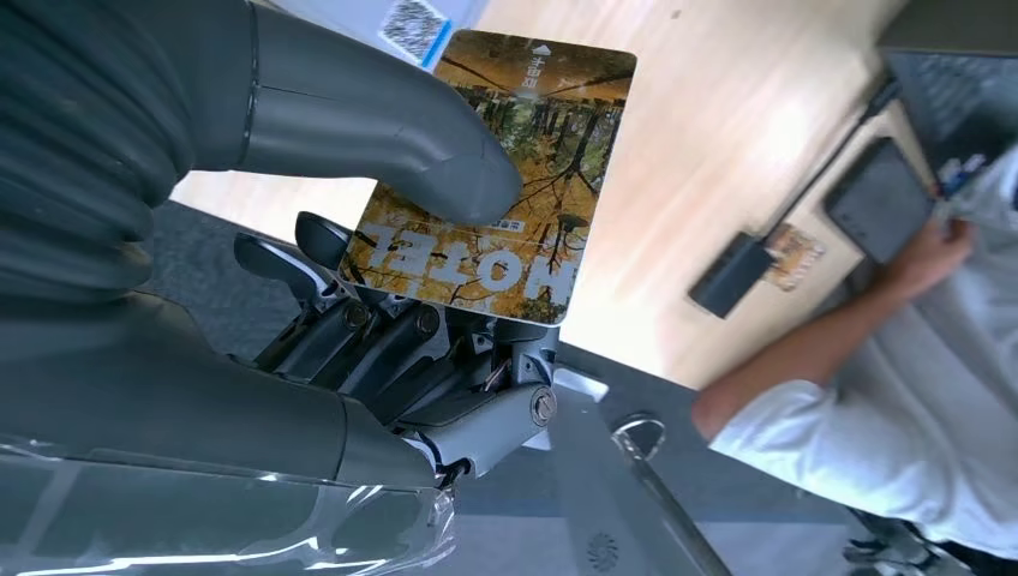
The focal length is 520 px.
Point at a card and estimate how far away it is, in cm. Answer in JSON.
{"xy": [796, 251], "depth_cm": 44.9}
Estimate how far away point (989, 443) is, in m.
0.450
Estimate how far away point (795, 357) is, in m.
0.498
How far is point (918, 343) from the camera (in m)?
0.529
